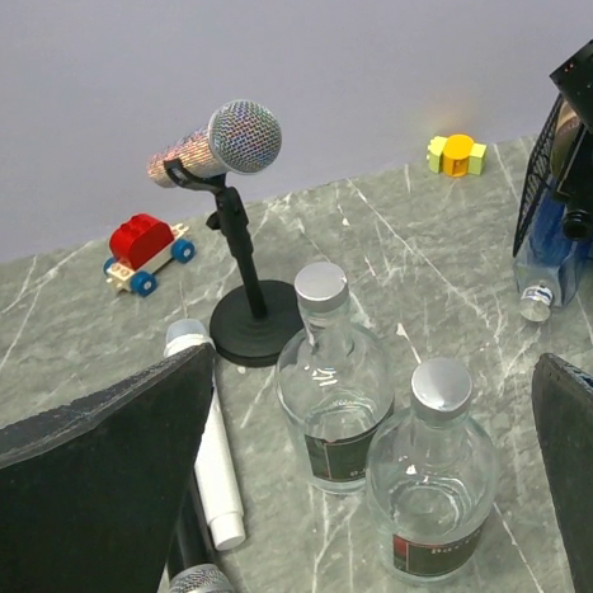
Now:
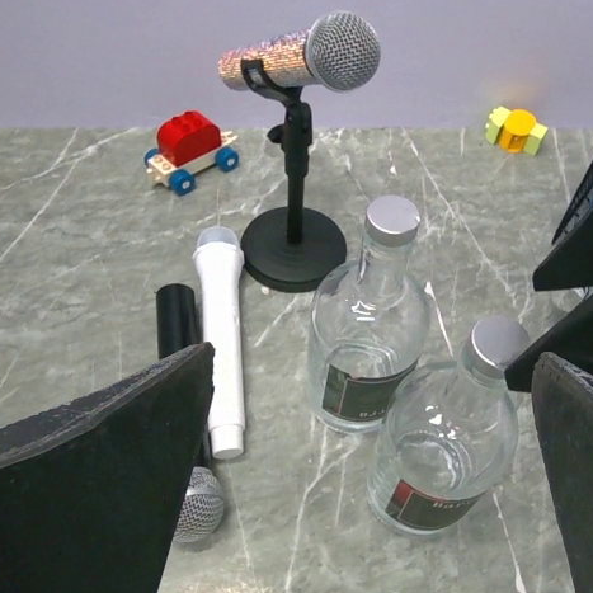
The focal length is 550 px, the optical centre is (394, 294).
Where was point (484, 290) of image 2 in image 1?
[455, 318]
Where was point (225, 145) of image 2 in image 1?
[178, 238]
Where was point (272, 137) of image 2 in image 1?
[211, 225]
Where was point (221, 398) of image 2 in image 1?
[213, 490]
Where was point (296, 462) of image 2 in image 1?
[301, 535]
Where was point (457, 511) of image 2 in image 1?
[462, 550]
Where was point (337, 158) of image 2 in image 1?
[289, 223]
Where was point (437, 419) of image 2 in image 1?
[411, 469]
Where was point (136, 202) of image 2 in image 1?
[103, 313]
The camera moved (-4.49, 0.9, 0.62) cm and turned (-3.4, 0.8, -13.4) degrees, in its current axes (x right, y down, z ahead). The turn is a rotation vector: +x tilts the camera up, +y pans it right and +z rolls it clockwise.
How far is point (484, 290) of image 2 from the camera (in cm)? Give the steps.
Match in image 1: (455, 318)
Lens distortion: small
With the camera's turn undone = (455, 318) rotated by (3.4, -0.8, 13.4) degrees = (444, 298)
Shift in x = 444 − 484 = -40 px
Pixels from centre = 444 − 394 = 50 px
Depth = (focal length × move right − pixels from centre × move ahead) ÷ shift = (550 × (-4.49) − 50 × 0.62) ÷ (-40) = (-2469.5 − 31) ÷ (-40) = -2500.5 ÷ (-40) = 62.5 cm
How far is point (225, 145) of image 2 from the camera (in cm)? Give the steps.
Match in image 1: (178, 238)
Lens distortion: small
With the camera's turn undone = (178, 238) rotated by (3.4, -0.8, 13.4) degrees = (190, 154)
Shift in x = 190 − 225 = -35 px
Pixels from centre = 190 − 394 = -204 px
Depth = (focal length × move right − pixels from centre × move ahead) ÷ shift = (550 × (-4.49) − (-204) × 0.62) ÷ (-35) = (-2469.5 − (-126.48)) ÷ (-35) = -2343.02 ÷ (-35) = 66.9 cm
